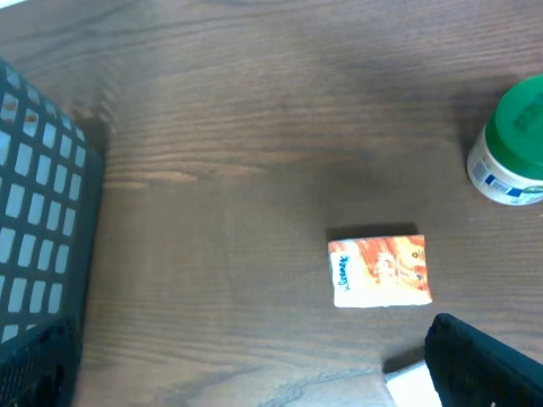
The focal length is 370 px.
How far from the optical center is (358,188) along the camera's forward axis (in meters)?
0.341

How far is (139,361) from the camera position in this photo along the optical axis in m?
0.340

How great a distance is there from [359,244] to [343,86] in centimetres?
17.0

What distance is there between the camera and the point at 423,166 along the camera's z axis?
0.333 metres

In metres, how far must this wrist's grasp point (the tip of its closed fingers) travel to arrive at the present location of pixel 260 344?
0.242

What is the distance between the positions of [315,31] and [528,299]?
0.322 meters

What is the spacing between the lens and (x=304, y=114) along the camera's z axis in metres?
0.376

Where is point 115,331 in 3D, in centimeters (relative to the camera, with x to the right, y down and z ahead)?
(-15.5, 12.7, 35.5)

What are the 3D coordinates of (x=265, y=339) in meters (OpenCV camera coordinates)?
(-0.006, 0.119, 0.320)

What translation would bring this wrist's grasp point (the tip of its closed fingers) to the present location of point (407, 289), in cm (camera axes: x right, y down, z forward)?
(10.7, 3.0, 18.3)

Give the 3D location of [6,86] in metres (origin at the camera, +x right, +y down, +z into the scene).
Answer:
(-0.210, -0.093, 0.276)

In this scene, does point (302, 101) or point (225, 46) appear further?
point (225, 46)

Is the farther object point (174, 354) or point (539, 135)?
point (174, 354)

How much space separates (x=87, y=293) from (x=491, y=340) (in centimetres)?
38.6

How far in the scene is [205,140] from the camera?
15.56 inches

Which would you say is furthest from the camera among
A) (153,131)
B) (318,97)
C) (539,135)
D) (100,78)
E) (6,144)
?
(100,78)

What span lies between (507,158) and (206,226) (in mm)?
254

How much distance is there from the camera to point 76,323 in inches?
14.01

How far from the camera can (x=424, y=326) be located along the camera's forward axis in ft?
0.970

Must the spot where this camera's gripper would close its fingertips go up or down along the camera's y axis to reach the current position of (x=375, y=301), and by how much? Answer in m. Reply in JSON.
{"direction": "down", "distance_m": 0.041}

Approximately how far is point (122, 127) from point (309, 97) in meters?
0.222

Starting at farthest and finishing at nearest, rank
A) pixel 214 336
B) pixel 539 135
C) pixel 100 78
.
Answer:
pixel 100 78 → pixel 214 336 → pixel 539 135

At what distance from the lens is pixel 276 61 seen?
404mm

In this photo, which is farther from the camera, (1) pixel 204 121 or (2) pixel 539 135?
(1) pixel 204 121

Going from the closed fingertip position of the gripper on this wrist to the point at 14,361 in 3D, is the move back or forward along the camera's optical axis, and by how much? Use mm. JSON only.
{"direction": "back", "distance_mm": 24}

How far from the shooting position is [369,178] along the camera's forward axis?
341mm

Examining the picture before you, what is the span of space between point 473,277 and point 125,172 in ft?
1.171
